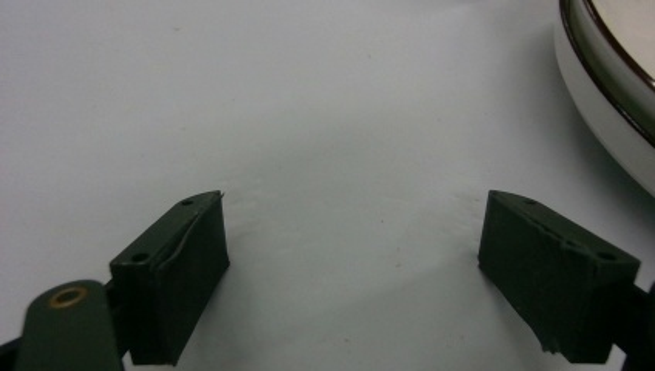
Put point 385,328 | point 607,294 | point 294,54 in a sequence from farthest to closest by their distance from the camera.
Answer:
point 294,54
point 385,328
point 607,294

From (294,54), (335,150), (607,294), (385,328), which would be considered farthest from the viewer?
(294,54)

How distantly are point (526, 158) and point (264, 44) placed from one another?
4.77 inches

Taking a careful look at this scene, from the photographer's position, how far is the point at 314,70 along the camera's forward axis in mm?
147

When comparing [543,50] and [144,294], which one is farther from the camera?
[543,50]

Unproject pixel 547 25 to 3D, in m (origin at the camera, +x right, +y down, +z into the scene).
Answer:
(0.107, -0.078, 0.162)

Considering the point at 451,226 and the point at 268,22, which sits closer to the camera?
the point at 451,226

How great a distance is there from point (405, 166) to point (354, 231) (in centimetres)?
3.2

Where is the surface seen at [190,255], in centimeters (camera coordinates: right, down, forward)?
(-3.0, 1.5, 7.3)

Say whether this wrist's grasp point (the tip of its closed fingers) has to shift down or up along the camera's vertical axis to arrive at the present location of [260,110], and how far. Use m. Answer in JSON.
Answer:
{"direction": "up", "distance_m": 0.038}

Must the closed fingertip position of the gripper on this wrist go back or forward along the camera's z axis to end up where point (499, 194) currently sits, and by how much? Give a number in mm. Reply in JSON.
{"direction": "back", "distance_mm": 26}

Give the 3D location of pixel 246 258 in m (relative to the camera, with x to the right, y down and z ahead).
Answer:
(-0.026, 0.024, 0.108)

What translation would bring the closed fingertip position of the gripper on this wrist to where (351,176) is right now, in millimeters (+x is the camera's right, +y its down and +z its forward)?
(-1, -11, 9)

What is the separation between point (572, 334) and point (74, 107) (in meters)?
0.18

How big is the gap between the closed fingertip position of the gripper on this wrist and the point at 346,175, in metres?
0.01

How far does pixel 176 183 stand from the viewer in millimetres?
121

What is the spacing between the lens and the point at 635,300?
2.36 inches

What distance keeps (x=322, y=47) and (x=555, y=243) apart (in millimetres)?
125

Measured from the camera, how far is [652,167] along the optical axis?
0.09m

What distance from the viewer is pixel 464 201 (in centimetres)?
11.8

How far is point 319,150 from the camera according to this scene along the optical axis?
12.8 centimetres

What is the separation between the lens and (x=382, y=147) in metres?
0.13

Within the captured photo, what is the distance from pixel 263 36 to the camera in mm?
157

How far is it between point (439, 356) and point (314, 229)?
53 mm

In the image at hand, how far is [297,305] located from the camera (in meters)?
0.10

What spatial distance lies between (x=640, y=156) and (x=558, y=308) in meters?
0.06

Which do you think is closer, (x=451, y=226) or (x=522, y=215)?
(x=522, y=215)
